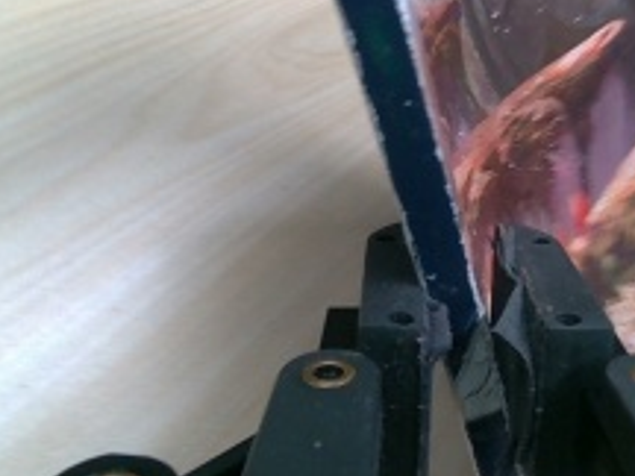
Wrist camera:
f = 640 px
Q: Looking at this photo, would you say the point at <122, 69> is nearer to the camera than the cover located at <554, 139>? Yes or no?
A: No.
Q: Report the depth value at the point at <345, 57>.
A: 328 mm.
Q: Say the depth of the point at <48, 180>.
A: 233 mm.
